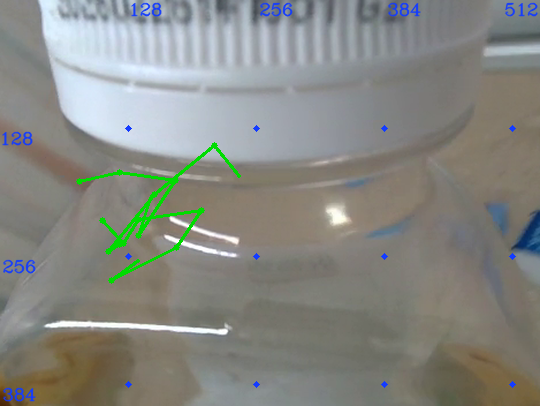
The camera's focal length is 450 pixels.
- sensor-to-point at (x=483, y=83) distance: 50.0 centimeters.
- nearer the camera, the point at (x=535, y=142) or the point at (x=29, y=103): The point at (x=535, y=142).
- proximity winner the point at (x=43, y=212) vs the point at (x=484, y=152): The point at (x=484, y=152).
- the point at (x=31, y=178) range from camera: 69.6 centimeters.
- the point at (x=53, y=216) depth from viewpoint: 73.2 centimeters.
